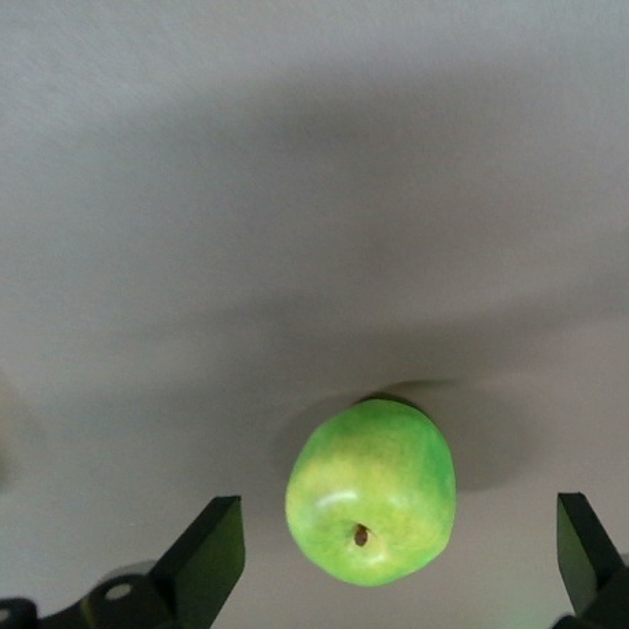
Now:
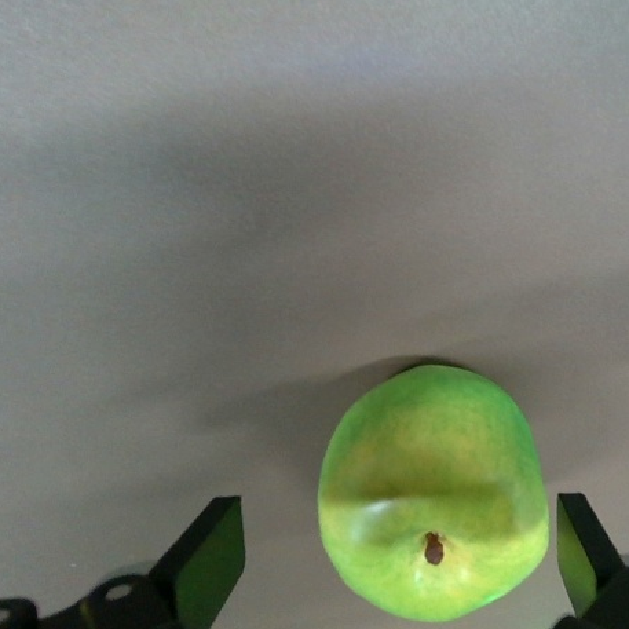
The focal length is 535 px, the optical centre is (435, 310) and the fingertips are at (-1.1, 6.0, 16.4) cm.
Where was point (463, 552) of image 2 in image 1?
[381, 539]
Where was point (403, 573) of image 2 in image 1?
[340, 550]
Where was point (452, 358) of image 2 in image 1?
[399, 394]
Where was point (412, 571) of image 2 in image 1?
[346, 549]
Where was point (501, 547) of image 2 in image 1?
[403, 538]
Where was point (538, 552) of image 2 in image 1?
[436, 543]
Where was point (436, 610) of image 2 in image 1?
[364, 577]
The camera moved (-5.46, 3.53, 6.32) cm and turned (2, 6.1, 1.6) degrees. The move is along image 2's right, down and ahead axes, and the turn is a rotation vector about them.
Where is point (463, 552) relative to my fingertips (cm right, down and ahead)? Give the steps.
Same point in image 1: (381, 539)
Lens distortion: small
Without the rotation = (381, 539) rotated by (-2, -6.1, -1.6) degrees = (328, 568)
Disparity in x = 328 - 463 = -135 px
Pixels from centre = 328 - 435 = -107 px
Depth = (focal length * move right - pixels from centre * move ahead) / disparity = (535 * (-5.46) - (-107) * 6.32) / (-135) = (-2921.1 - (-676.24)) / (-135) = -2244.86 / (-135) = 16.6 cm
Right of the camera = (x - centre x) * depth / focal length = (463 - 435) * 16.6 / 535 = 0.9 cm
Down from the camera = (y - centre y) * depth / focal length = (552 - 310) * 16.6 / 535 = 7.5 cm
Offset = (right, down, depth) - fingertips = (0.9, 7.5, 16.6) - (-1.1, 6.0, 16.4) = (2.0, 1.5, 0.2) cm
Would closing now pinch that exact spot? maybe
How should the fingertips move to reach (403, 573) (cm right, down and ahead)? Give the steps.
Same point in image 1: (340, 550)
Lens distortion: small
Without the rotation = (340, 550) rotated by (-2, -6.1, -1.6) degrees = (285, 583)
Disparity in x = 285 - 403 = -118 px
Pixels from centre = 285 - 435 = -150 px
Depth = (focal length * move right - pixels from centre * move ahead) / disparity = (535 * (-5.46) - (-150) * 6.32) / (-118) = (-2921.1 - (-948)) / (-118) = -1973.1 / (-118) = 16.7 cm
Right of the camera = (x - centre x) * depth / focal length = (403 - 435) * 16.7 / 535 = -1.0 cm
Down from the camera = (y - centre y) * depth / focal length = (573 - 310) * 16.7 / 535 = 8.2 cm
Offset = (right, down, depth) - fingertips = (-1.0, 8.2, 16.7) - (-1.1, 6.0, 16.4) = (0.1, 2.2, 0.3) cm
Would closing now pinch that exact spot? no
